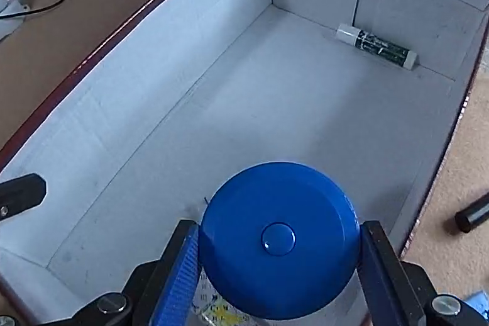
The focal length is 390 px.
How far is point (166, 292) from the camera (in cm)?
8.1
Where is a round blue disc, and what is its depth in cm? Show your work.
Pixel: (281, 233)
Endpoints: (279, 162), (279, 319)
Size in the image = 319 - 162 = 157 px
True size: about 4.7 cm
Depth = focal length * true size / size in the image = 390 * 4.7 / 157 = 11.7 cm
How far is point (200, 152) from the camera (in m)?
0.279
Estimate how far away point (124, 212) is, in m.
0.254
